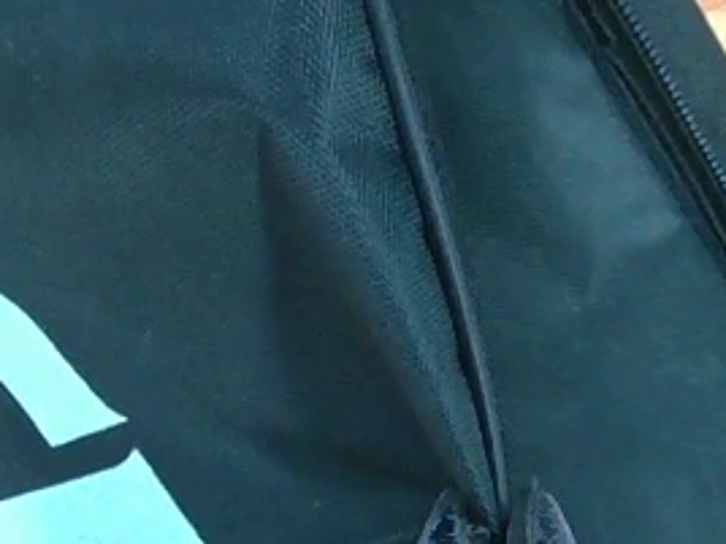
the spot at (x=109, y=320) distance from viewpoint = 23.4 cm
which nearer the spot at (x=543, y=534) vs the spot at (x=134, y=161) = the spot at (x=543, y=534)
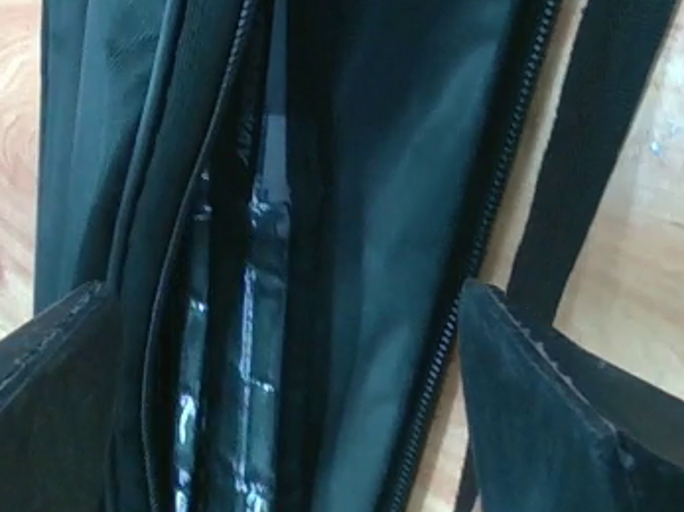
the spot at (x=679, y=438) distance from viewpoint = 8.2 cm
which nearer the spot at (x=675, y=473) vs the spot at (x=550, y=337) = the spot at (x=675, y=473)
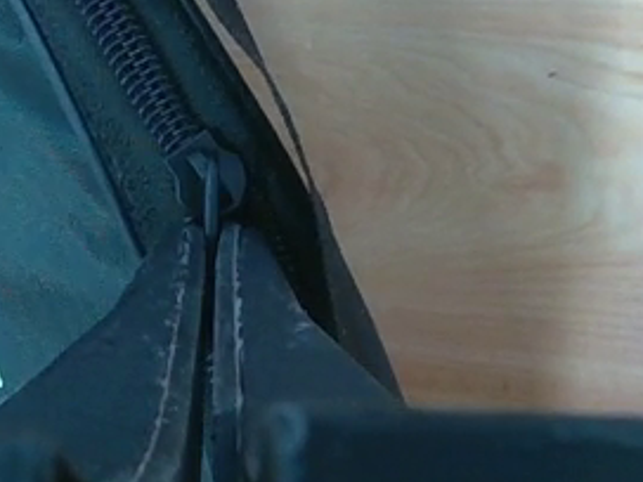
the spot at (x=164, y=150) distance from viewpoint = 14.6 cm
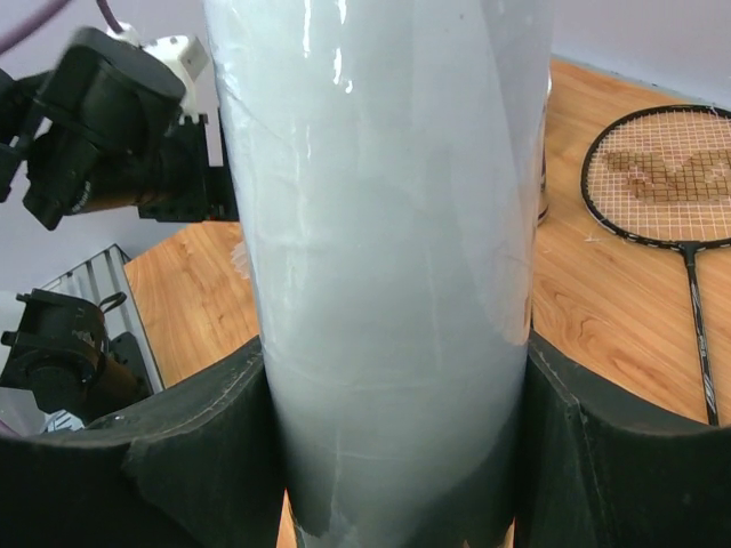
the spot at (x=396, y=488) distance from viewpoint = 8.9 cm
